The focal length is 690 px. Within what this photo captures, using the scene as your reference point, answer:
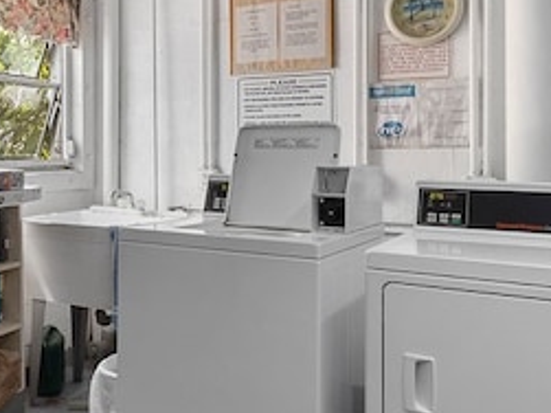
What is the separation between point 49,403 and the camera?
11.1 feet

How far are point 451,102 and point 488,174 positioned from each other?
1.20 ft

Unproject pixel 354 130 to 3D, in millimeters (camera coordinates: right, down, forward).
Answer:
(354, -369, 3500)

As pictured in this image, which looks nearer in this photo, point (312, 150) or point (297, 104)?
point (312, 150)

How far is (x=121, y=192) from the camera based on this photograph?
399 cm

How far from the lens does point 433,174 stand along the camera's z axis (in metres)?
3.44

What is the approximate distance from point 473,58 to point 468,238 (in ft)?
4.18

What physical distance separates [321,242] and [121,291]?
0.72 m

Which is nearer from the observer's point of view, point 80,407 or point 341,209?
point 341,209

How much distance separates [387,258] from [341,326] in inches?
14.9

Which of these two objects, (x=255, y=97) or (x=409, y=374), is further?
(x=255, y=97)

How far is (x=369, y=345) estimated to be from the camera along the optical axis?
2054 millimetres

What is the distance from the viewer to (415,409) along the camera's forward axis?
6.54ft

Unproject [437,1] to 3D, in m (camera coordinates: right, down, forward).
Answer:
(0.70, -0.93, 3.34)

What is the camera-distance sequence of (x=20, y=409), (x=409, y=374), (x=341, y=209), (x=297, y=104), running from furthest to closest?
(x=297, y=104), (x=20, y=409), (x=341, y=209), (x=409, y=374)

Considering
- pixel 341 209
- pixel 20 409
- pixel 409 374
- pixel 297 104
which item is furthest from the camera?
pixel 297 104

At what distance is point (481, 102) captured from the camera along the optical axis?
3.31 meters

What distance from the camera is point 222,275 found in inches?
87.2

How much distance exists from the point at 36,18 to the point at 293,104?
4.75ft

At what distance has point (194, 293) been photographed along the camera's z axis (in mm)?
2259

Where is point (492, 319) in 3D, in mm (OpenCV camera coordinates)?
(519, 280, 1916)

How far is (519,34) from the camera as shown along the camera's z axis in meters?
3.01

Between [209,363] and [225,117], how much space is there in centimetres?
184
